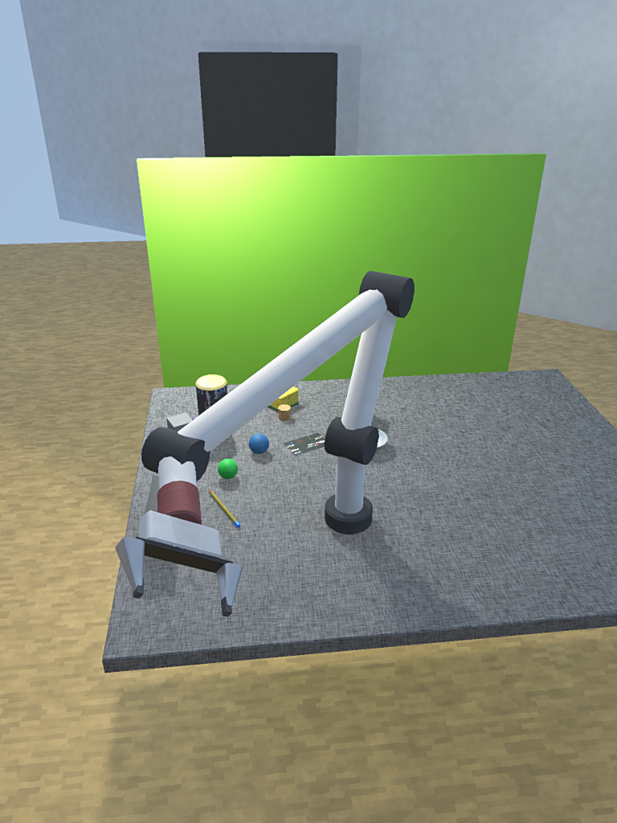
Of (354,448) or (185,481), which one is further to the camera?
(354,448)

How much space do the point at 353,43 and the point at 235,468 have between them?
374.6 centimetres

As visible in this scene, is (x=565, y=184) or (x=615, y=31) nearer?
(x=615, y=31)

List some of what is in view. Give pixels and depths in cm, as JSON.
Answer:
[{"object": "pen", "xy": [225, 509], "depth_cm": 121.0}]

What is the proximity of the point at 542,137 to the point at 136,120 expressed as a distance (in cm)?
319.5

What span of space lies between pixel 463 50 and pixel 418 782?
376.1cm

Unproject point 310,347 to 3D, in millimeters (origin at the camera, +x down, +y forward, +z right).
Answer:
(-97, 998, 3)

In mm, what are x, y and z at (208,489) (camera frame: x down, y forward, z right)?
(149, 1267, -192)

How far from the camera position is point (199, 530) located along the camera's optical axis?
84.2 centimetres

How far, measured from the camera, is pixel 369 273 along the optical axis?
3.510 ft

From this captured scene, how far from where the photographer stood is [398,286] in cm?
103.9

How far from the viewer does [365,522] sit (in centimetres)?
115.6

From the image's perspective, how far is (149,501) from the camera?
111.7cm

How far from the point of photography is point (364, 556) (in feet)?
3.656

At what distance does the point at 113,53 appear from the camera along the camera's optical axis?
16.779 feet

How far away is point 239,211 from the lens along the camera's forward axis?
5.687 ft

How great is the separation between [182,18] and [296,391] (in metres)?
4.247

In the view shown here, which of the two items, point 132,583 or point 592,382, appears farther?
point 592,382
